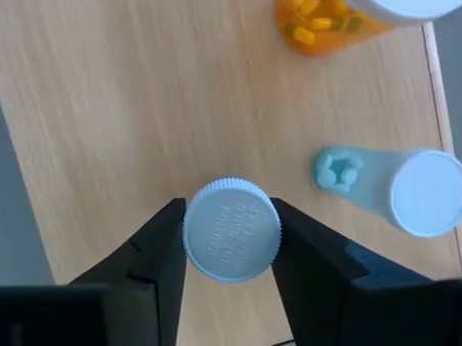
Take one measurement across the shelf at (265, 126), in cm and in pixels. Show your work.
Real span ≈ 20.6 cm
Endpoints: (9, 129), (447, 124)
Span in pixels = sqrt((447 - 9)^2 + (129 - 124)^2) = 438 px
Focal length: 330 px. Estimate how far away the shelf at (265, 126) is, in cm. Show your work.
Depth = focal length * real span / span in pixels = 330 * 20.6 / 438 = 15.5 cm
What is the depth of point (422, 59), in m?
0.157
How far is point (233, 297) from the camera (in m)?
0.161
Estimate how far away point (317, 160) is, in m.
0.156
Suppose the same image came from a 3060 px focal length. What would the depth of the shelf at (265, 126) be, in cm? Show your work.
Depth = focal length * real span / span in pixels = 3060 * 20.6 / 438 = 143.9 cm
